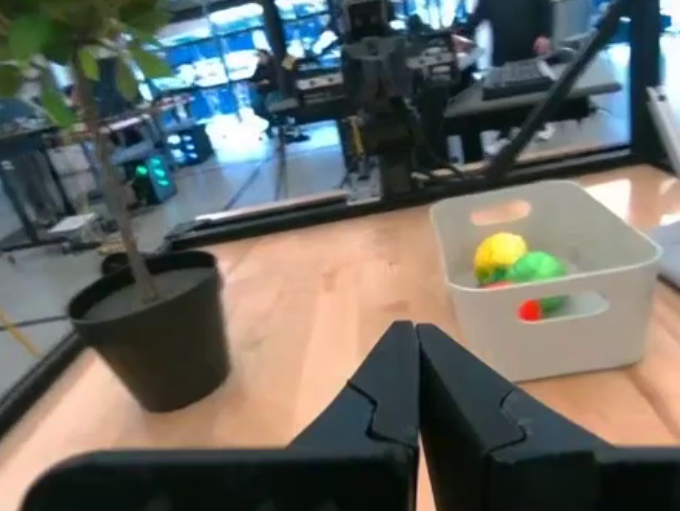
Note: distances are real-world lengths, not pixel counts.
Straight-line distance, the spot at x=16, y=253 to the spot at x=446, y=115? Roughly is fine.
Approximately 4327 millimeters.

The spot at x=145, y=297 is how far from the spot at x=500, y=76? Roughly is fine.
Approximately 1015 millimeters.

What is the depth separation between the spot at x=145, y=297 and the spot at x=444, y=62, the farther of the two? Roughly is fine.
Approximately 135 millimeters.

